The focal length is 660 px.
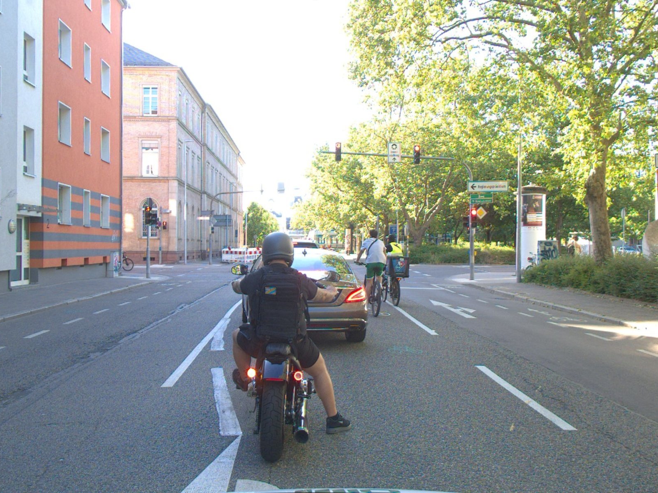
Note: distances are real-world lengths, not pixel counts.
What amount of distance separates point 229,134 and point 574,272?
59159 millimetres

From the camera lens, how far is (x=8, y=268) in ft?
62.1

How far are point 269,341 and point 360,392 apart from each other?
2344 mm

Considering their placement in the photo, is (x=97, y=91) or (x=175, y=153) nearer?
(x=97, y=91)

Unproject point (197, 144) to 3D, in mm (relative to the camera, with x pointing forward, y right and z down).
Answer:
(57739, -11516, -8485)

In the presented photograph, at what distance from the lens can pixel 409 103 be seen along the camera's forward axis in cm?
2381

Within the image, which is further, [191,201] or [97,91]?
[191,201]

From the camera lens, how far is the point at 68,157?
23968 millimetres

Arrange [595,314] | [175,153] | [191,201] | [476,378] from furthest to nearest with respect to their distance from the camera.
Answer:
1. [191,201]
2. [175,153]
3. [595,314]
4. [476,378]

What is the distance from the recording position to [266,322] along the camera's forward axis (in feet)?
15.7

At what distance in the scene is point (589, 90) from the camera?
727 inches

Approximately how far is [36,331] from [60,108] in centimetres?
1371

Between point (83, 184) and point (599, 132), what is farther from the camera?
point (83, 184)

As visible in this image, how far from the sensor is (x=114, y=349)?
993cm

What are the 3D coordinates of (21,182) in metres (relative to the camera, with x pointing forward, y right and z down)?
(19.94, -9.35, -1.86)

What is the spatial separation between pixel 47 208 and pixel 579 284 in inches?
692

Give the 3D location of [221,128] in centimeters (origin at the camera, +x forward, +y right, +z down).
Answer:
(7070, -1154, -1206)

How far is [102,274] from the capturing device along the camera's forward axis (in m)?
28.6

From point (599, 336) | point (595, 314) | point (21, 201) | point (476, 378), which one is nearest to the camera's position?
point (476, 378)

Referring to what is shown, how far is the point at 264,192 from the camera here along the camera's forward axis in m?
52.1

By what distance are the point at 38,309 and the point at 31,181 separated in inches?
264

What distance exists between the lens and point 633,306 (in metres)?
16.7

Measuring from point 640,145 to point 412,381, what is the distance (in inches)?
800
